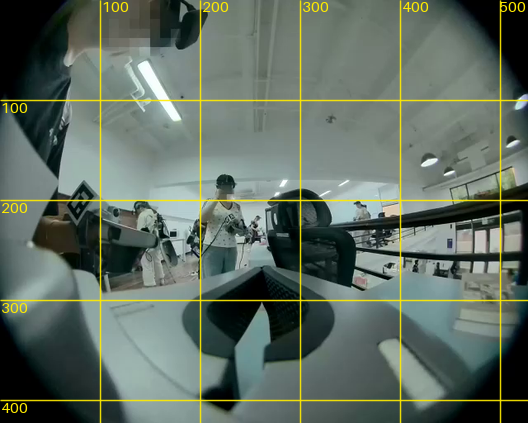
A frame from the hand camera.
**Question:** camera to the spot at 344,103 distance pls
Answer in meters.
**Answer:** 2.10

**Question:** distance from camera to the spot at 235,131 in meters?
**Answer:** 2.88

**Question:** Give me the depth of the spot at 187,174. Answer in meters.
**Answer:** 2.75

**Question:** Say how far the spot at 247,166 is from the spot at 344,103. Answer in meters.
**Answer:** 2.80

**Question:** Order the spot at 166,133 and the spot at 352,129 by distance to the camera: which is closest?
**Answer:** spot at 166,133

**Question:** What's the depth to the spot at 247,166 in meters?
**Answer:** 2.88

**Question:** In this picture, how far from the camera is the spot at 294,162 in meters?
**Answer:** 2.97

